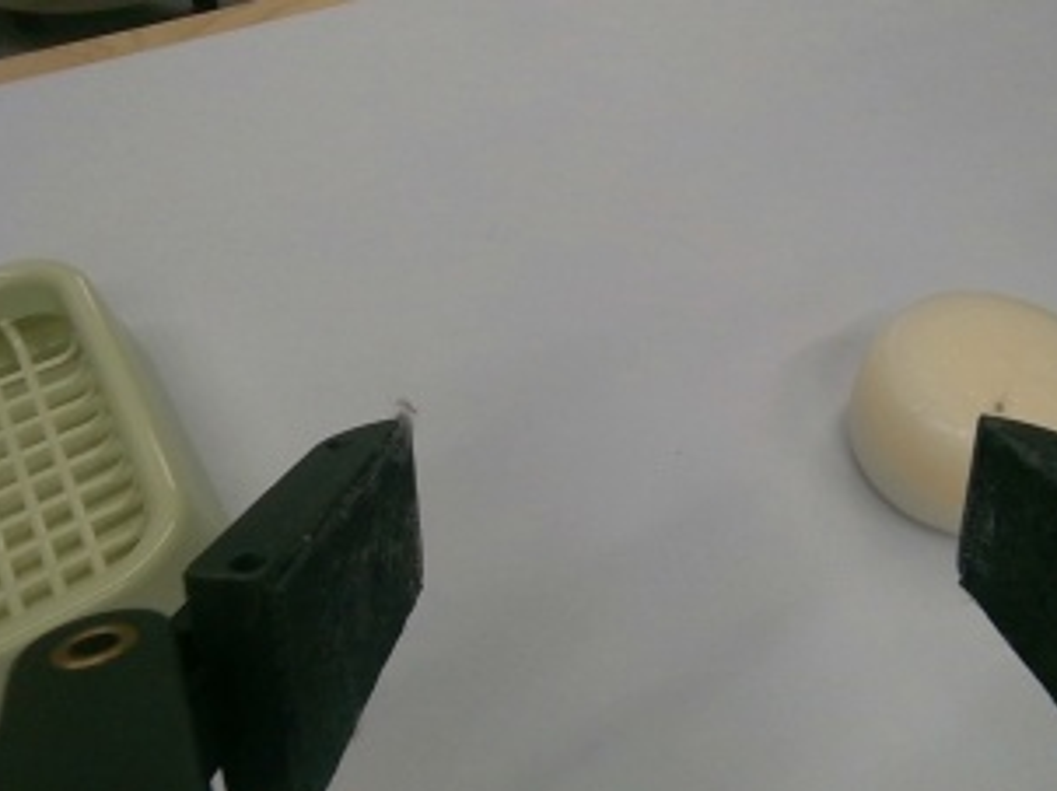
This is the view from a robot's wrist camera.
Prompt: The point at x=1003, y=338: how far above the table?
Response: 3.5 centimeters

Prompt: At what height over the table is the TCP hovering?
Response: 8.3 centimeters

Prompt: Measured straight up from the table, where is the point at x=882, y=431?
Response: 2.3 centimeters

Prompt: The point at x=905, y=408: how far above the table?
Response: 2.9 centimeters

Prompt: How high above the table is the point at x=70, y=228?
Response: 0.0 centimeters

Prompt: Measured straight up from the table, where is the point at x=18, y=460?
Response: 1.7 centimeters

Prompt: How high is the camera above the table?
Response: 17.8 centimeters

